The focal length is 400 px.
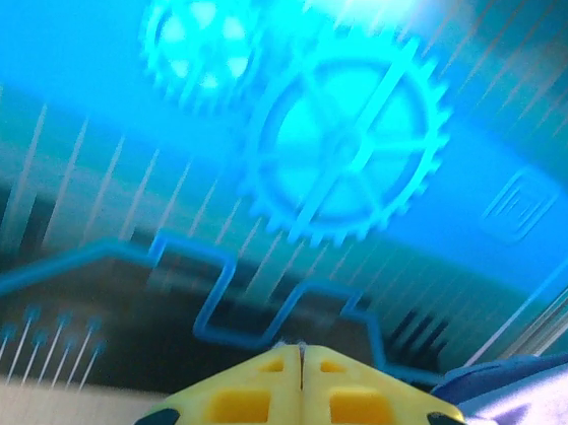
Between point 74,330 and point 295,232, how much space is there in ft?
1.06

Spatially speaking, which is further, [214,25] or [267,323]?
[267,323]

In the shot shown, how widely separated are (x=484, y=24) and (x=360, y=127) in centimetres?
18.4

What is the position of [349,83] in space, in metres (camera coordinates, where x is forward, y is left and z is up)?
(0.457, -0.075, 0.149)

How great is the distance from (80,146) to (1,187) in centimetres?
9.4

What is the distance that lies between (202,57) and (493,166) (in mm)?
430

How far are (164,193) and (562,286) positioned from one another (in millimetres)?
763

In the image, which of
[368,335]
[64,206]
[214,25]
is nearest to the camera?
[214,25]

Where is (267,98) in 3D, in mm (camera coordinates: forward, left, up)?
(444, 18, 126)

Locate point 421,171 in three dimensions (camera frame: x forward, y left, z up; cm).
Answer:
(54.3, -19.0, 5.6)

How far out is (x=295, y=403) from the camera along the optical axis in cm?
6.5

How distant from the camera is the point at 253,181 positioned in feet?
1.61

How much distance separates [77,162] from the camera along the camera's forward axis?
429 millimetres

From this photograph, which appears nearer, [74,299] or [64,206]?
[64,206]

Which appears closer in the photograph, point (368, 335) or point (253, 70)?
point (253, 70)

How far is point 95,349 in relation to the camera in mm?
556

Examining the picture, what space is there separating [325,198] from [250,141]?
0.429 ft

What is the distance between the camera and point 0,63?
0.37 meters

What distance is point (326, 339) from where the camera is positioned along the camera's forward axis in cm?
66.6

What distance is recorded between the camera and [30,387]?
1.803 ft

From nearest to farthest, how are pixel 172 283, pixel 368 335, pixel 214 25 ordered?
pixel 214 25
pixel 172 283
pixel 368 335

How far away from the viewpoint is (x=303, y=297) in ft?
1.99

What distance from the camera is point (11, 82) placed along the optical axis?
1.245 ft
